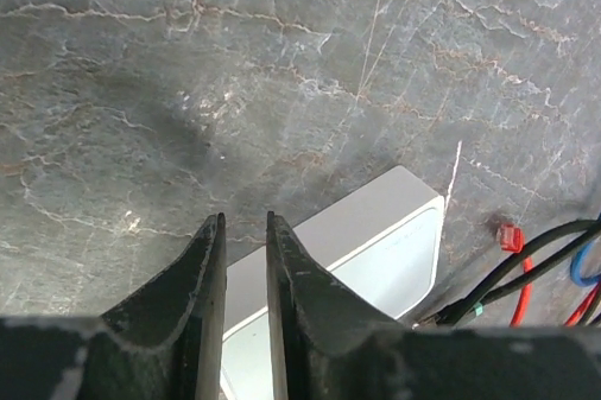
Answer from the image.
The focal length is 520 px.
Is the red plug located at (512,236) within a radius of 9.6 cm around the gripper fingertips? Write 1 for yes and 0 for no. 0
